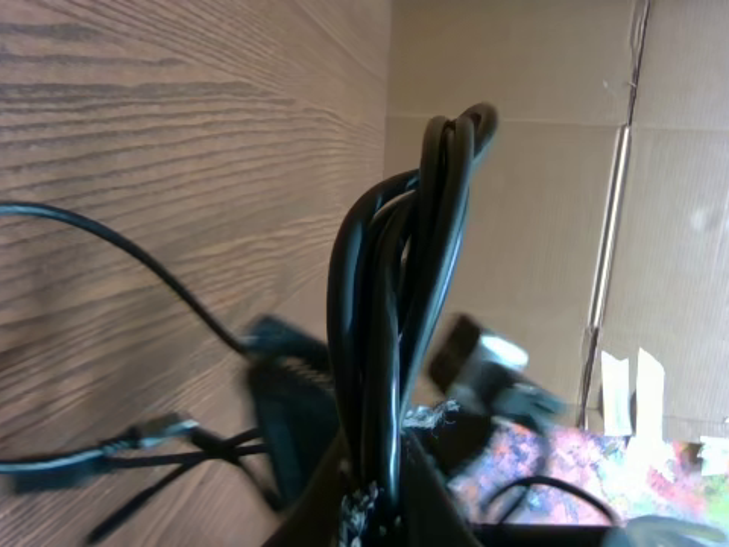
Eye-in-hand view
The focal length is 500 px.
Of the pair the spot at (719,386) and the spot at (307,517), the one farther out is the spot at (719,386).
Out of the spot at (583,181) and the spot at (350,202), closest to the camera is the spot at (350,202).
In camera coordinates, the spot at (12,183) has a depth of 20.1 cm.
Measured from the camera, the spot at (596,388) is 98.4 cm away.
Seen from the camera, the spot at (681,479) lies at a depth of 99.9 cm.
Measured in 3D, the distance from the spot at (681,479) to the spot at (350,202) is 91.2 cm.
